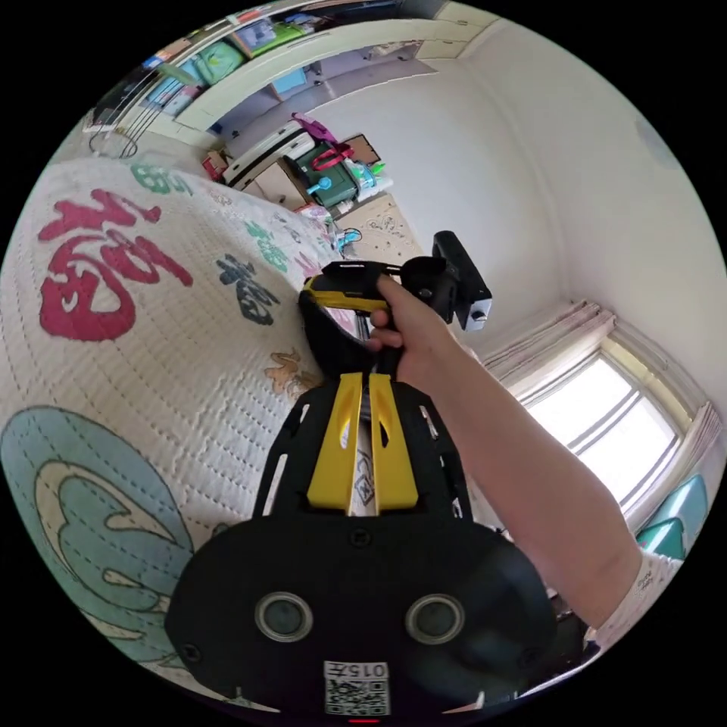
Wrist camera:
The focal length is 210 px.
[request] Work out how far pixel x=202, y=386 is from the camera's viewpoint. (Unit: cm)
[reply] 12 cm, roughly.
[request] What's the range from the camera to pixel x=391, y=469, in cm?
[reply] 7 cm, roughly.
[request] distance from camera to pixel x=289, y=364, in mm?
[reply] Depth: 233 mm.
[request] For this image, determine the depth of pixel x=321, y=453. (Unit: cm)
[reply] About 8 cm.
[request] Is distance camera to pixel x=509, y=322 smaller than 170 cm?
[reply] No
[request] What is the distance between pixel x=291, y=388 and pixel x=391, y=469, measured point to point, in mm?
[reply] roughly 168 mm
